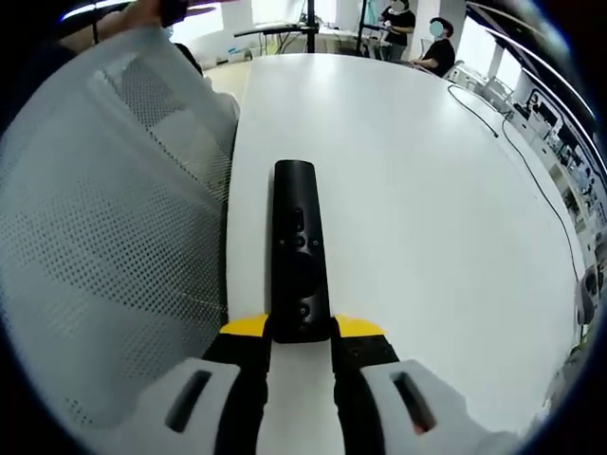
i need the depth for point (461,199)
Measure in m. Just the number.
Answer: 0.180
So how far away from us is point (396,76) in this picture? Measure in m. Just the number.
Answer: 0.412
Who is nearer to the camera, point (400,93) or point (209,68)?
Answer: point (400,93)
